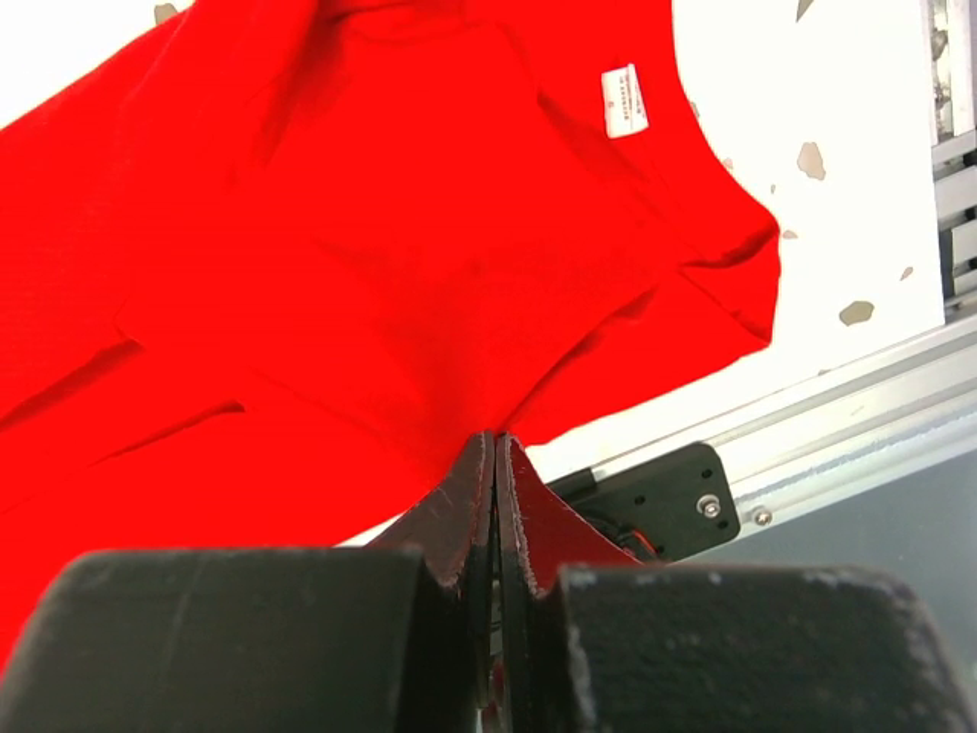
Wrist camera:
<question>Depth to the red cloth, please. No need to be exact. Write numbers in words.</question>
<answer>Twenty-seven centimetres.</answer>
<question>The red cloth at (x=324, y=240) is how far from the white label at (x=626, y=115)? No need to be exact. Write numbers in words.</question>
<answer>Fourteen centimetres.</answer>
